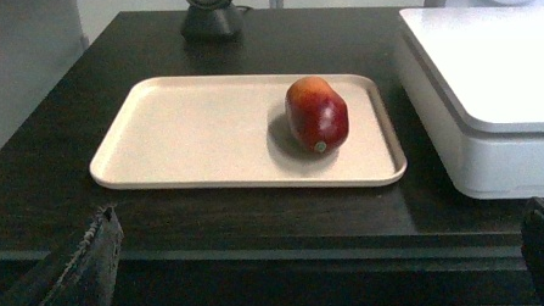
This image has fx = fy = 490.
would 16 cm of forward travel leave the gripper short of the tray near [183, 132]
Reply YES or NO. YES.
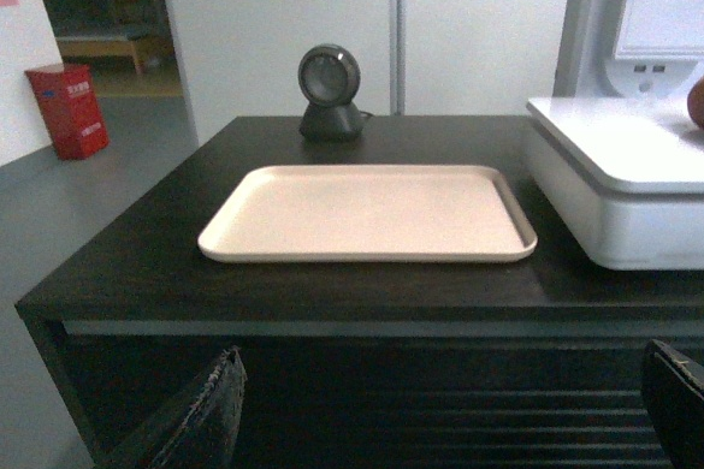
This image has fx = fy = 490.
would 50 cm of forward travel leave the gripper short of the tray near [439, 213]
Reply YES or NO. NO.
